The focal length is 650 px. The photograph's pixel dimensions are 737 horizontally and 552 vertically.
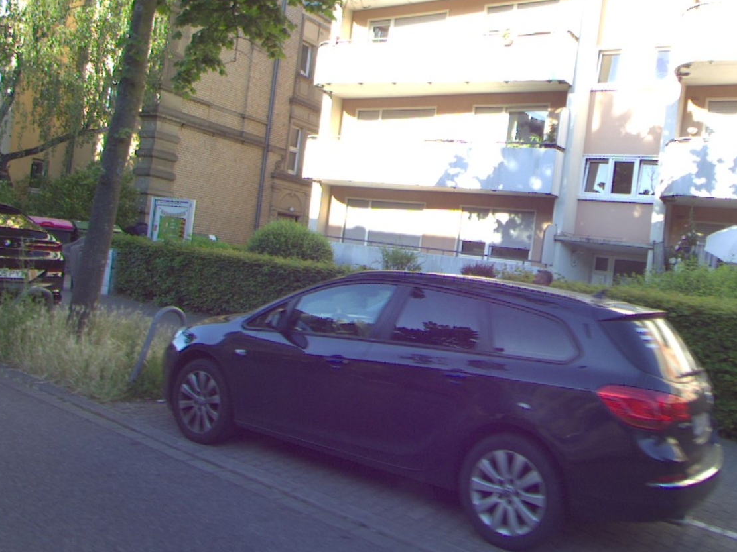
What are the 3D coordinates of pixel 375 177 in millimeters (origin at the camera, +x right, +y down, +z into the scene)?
(224, -2625, 18307)

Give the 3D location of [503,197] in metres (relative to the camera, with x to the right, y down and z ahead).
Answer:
(3.65, -2.04, 17.39)

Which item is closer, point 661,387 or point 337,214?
point 661,387

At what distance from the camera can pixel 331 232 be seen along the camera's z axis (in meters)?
21.2

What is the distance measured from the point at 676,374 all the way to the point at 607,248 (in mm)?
13032

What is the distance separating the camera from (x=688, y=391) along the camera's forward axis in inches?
142

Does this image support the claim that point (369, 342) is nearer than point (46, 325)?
Yes

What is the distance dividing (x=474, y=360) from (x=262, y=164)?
75.1 feet

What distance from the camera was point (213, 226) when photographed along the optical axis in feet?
80.4

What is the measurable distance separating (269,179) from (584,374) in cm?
2322

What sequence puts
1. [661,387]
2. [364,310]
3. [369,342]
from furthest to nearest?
[364,310] → [369,342] → [661,387]

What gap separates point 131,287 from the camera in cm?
1479

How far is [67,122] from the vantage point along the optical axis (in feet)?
68.5

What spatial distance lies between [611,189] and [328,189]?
908 cm

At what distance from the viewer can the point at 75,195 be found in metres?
20.3

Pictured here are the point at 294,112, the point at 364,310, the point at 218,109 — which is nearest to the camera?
the point at 364,310

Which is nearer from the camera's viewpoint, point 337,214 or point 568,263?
point 568,263

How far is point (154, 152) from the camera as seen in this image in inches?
879

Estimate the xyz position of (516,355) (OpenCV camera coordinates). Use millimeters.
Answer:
(915, 473, 3951)

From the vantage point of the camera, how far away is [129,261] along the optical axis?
14.9 m

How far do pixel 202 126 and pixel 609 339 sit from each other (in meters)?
21.7

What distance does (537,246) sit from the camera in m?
16.7

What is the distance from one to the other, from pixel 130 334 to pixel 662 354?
256 inches
